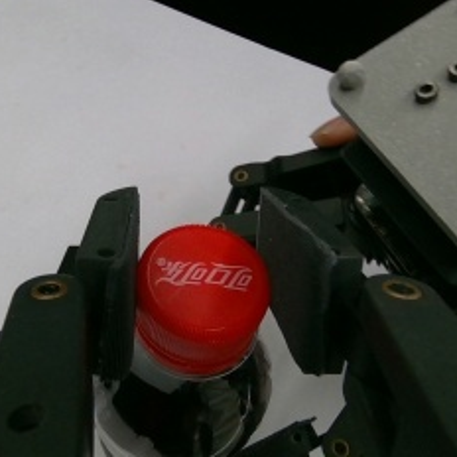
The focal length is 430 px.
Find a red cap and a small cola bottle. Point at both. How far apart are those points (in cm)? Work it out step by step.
Red cap: at (201, 274), depth ~ 9.4 cm
Small cola bottle: at (182, 410), depth ~ 12.5 cm
Difference across the image ~ 4.4 cm
Depth difference = 12.5 - 9.4 = 3.1 cm
Straight-line distance = sqrt(difference across the image**2 + depth difference**2) = sqrt(4.4**2 + 3.1**2) = 5.4 cm
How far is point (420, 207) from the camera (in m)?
0.096
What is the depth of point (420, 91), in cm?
8.7
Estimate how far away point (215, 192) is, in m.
0.342
